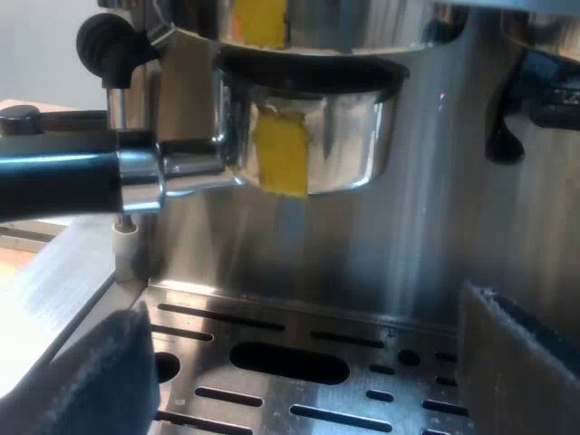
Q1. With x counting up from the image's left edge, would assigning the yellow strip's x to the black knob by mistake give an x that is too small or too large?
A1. Too large

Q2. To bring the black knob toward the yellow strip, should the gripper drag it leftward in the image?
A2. No

